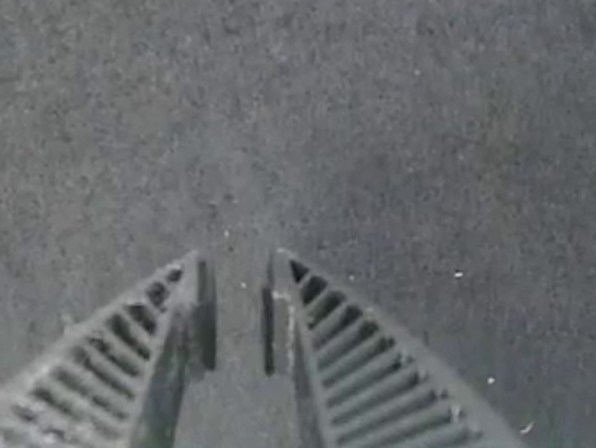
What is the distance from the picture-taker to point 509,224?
180mm

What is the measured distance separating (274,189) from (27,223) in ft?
0.18

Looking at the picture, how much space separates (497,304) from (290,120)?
0.06 metres

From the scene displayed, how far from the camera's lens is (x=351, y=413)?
0.10m

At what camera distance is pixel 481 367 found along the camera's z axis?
176 millimetres

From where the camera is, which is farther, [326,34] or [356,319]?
[326,34]

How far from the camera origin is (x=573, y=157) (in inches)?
7.19

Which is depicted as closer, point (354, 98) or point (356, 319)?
point (356, 319)

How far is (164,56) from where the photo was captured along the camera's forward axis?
0.19 meters

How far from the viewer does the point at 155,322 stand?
0.381ft

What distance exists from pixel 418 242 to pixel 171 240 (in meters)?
0.06

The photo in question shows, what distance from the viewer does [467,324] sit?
6.97 inches

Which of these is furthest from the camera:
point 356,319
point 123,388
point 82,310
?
point 82,310

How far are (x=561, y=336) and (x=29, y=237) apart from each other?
11.8 centimetres

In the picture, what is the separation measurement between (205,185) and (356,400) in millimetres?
86

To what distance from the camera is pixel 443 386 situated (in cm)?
10.7

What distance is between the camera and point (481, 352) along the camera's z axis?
6.93 inches

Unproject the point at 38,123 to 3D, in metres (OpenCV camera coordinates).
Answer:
(-0.060, -0.023, 0.183)

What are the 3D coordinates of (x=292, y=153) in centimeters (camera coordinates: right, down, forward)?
(-0.1, -1.6, 18.2)

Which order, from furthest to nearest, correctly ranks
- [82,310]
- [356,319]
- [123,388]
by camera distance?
[82,310]
[356,319]
[123,388]

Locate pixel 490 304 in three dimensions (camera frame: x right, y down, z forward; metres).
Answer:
(0.041, 0.017, 0.178)

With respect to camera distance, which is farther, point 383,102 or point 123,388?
point 383,102
